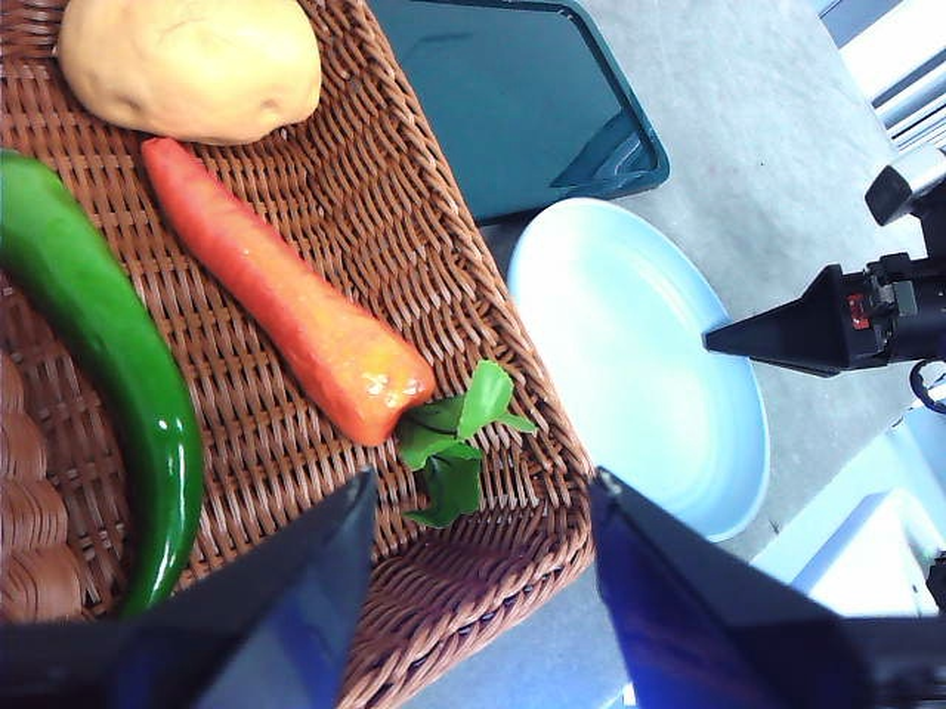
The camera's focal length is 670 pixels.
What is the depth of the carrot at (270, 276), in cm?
25.1
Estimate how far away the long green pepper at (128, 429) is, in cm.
21.3
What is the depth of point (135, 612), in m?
0.200
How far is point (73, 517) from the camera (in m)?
0.209
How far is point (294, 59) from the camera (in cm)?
26.2
